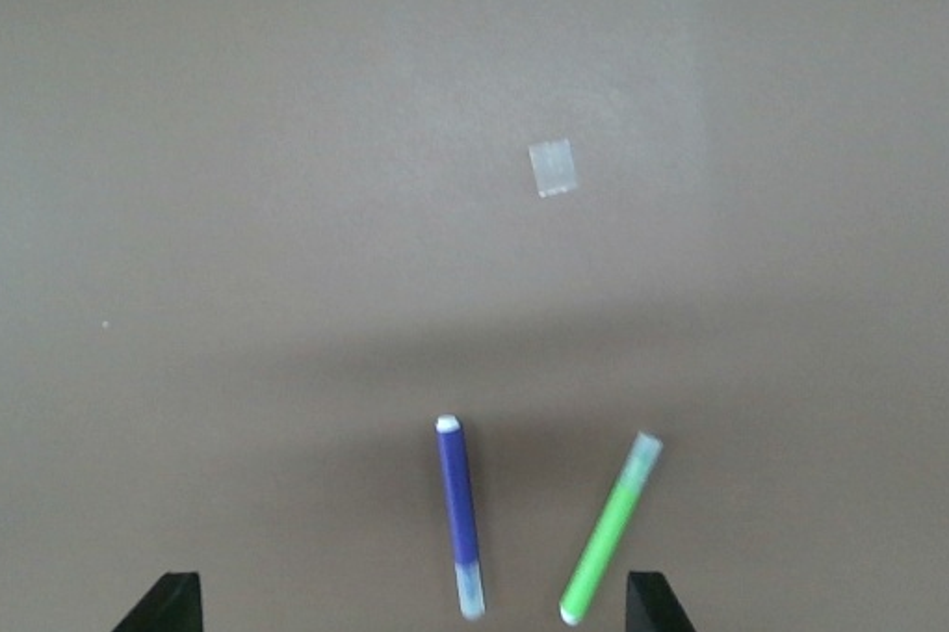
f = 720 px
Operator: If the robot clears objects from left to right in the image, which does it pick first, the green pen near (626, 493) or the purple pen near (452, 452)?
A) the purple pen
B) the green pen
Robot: A
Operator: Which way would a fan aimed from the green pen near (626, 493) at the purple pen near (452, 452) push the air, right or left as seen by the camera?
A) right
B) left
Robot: B
